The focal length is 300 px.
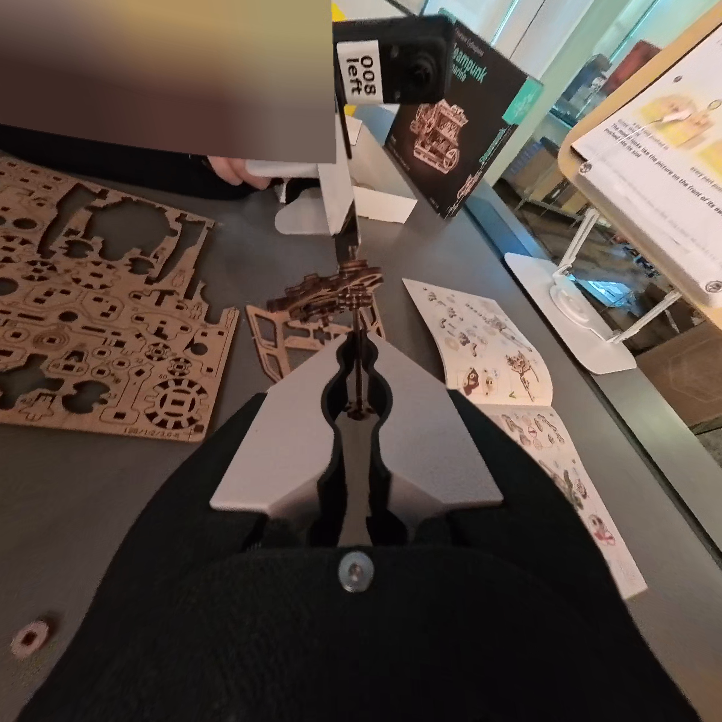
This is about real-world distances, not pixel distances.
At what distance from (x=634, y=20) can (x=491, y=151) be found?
428.9cm

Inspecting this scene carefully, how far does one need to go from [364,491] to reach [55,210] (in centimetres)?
26.8

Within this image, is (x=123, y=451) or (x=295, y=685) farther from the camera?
(x=123, y=451)

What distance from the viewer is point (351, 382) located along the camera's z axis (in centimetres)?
21.2

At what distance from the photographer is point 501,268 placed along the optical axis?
1.483ft

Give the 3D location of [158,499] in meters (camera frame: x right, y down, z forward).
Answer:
(-0.044, 0.030, 0.065)

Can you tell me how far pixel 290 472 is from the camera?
71 millimetres

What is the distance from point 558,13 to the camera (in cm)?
228.9

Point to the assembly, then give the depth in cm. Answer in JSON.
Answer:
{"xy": [332, 293], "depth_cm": 12.4}

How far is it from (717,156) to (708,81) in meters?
0.09

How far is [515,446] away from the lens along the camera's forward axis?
0.253ft

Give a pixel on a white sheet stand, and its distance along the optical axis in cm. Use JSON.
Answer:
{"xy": [578, 297], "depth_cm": 50.3}

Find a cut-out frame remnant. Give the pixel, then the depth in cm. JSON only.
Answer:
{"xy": [269, 348], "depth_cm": 14.1}

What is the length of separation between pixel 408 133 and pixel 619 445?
51.5 cm

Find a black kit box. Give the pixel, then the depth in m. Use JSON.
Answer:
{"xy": [461, 129], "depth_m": 0.405}

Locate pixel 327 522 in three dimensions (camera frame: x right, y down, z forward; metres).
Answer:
(-0.019, 0.089, 0.167)

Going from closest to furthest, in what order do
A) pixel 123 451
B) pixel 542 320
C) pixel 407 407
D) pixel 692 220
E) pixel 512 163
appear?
pixel 407 407, pixel 123 451, pixel 692 220, pixel 542 320, pixel 512 163

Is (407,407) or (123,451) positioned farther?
(123,451)

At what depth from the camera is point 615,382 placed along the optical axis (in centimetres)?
40.6

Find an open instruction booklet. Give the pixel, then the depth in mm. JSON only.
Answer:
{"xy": [492, 351], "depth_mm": 293}

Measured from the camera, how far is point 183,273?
0.689 feet

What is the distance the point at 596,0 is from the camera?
217.7 centimetres

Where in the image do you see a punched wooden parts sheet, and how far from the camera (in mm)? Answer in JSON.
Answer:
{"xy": [97, 312], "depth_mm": 173}
